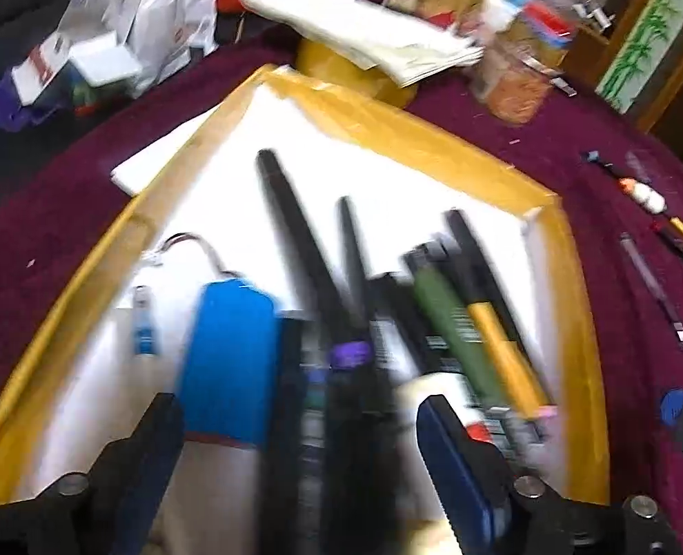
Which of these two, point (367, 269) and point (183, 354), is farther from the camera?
point (367, 269)

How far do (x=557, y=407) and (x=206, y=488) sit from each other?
0.594 ft

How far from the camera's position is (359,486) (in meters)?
0.147

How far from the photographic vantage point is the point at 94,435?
0.132m

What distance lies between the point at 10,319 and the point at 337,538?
0.565 ft

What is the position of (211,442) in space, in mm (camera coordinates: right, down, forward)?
(-49, 63, 148)

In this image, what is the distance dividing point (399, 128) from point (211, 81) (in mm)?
154

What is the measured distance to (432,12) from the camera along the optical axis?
41.1 centimetres

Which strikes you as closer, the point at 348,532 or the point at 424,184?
the point at 348,532

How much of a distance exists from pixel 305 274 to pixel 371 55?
7.68 inches

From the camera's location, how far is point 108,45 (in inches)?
24.67

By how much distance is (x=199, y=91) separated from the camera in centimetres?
28.8

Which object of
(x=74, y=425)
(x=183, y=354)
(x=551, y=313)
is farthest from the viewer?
(x=551, y=313)

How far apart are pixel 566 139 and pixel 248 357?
50.3cm

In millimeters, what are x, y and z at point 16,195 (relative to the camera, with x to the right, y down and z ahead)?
(-188, -50, 191)

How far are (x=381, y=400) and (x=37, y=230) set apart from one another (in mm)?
195

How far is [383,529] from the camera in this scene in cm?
13.8

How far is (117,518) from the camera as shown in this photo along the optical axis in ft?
0.200

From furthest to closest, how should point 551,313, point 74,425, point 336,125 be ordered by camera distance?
point 336,125, point 551,313, point 74,425

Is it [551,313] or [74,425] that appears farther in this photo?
[551,313]

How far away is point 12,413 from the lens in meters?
0.097

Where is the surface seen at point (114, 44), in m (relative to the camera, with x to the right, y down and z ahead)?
(-0.418, -0.449, 0.633)

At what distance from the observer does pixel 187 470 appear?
0.140 m
